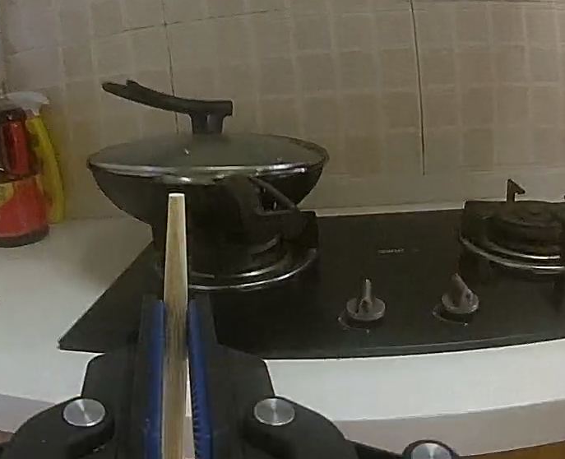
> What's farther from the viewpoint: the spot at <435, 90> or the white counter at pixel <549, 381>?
the spot at <435, 90>
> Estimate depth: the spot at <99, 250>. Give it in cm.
around 76.1 centimetres
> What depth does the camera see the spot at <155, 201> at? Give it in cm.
around 55.7 centimetres
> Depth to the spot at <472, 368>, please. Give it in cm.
around 41.6 centimetres
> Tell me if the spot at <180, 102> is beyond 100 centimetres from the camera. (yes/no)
no
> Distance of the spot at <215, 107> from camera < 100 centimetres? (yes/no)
yes
